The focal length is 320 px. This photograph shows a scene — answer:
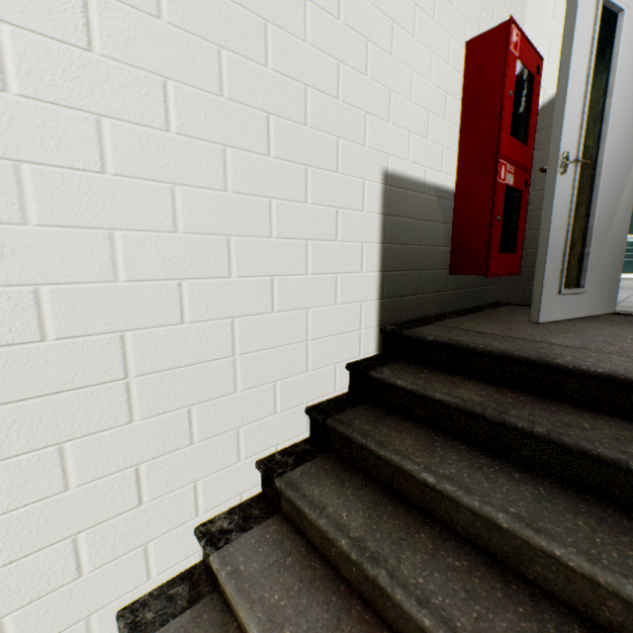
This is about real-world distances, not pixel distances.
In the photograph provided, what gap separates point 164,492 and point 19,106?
1.32m

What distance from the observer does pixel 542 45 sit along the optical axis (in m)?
2.65

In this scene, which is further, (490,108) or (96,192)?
(490,108)

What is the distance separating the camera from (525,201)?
2.53 metres

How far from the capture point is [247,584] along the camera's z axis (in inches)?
43.4

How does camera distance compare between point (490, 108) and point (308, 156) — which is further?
point (490, 108)

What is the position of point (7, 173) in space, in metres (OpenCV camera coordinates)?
(-0.83, -0.38, 0.85)

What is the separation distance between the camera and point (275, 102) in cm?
132

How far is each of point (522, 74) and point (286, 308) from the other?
237cm

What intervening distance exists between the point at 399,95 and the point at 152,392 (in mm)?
1990

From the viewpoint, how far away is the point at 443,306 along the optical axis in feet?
8.11

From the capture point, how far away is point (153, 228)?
1.09 metres

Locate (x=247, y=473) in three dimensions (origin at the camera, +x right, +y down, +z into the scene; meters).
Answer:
(-0.32, 0.73, 1.48)

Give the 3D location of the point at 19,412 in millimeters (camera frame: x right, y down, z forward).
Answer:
(-870, 282, 926)

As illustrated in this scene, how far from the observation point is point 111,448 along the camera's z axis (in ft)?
3.59

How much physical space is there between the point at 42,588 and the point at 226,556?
571mm

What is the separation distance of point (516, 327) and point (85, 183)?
221 centimetres

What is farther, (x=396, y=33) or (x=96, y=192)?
(x=396, y=33)

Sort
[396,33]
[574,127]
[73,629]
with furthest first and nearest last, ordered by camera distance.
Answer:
[574,127] → [396,33] → [73,629]

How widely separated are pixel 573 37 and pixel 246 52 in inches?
73.3

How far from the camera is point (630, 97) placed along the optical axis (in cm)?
209

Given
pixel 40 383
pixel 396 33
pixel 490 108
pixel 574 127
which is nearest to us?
pixel 40 383

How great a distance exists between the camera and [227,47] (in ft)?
3.84
